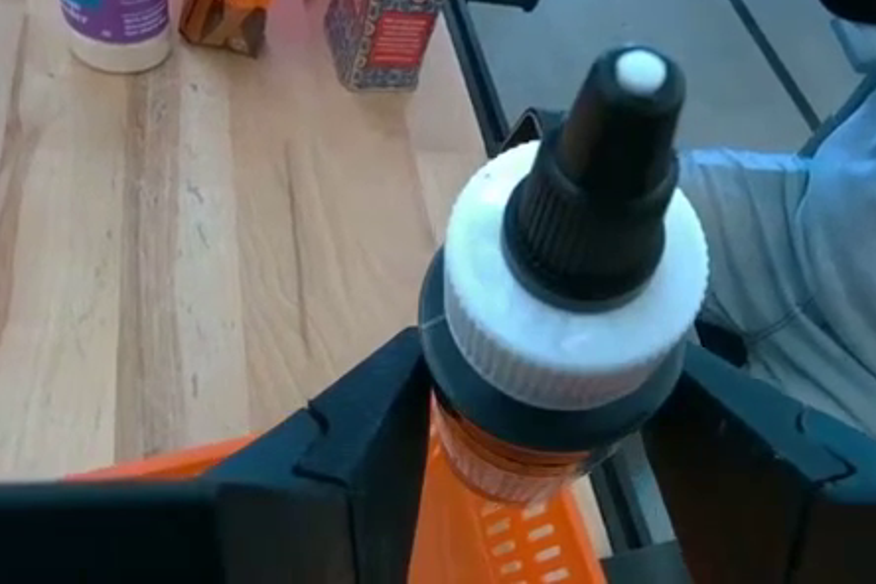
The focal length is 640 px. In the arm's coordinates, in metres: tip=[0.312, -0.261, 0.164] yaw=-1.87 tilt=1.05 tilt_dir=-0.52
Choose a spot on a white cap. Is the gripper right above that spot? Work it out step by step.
White cap: pixel (486, 348)
Where the gripper would land: (529, 346)
Error right in the image ~ -0.019 m
Error up in the image ~ -0.017 m
Image right, in the arm's axes = (cos(yaw), sin(yaw)) = (cos(-1.87), sin(-1.87)) = (-0.295, -0.956)
Image up, in the arm's axes = (-sin(yaw), cos(yaw)) = (0.956, -0.295)
Move = error right * image right + error up * image up = -0.019 * (-0.295, -0.956) + (-0.017) * (0.956, -0.295) = (-0.011, 0.023) m
New position = tip + move = (0.312, -0.261) + (-0.011, 0.023) = (0.301, -0.238) m
Length of the move = sqrt((-0.011)**2 + 0.023**2) = 0.025 m
Lined up (within 0.02 m)? 0.025 >= 0.02, so no
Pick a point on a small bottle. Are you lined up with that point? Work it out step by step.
Small bottle: pixel (567, 259)
Where the gripper would land: (529, 346)
Error right in the image ~ -0.015 m, ignoring height (the point only appears right of the landing spot because of the viewpoint)
Error up in the image ~ -0.013 m, ignoring height (the point only appears above the landing spot because of the viewpoint)
Image right, in the arm's axes = (cos(yaw), sin(yaw)) = (cos(-1.87), sin(-1.87)) = (-0.295, -0.956)
Image up, in the arm's axes = (-sin(yaw), cos(yaw)) = (0.956, -0.295)
Move = error right * image right + error up * image up = -0.015 * (-0.295, -0.956) + (-0.013) * (0.956, -0.295) = (-0.008, 0.018) m
New position = tip + move = (0.312, -0.261) + (-0.008, 0.018) = (0.304, -0.243) m
Length of the move = sqrt((-0.008)**2 + 0.018**2) = 0.01970 m
Lined up (within 0.02 m)? 0.01970 < 0.02, so yes
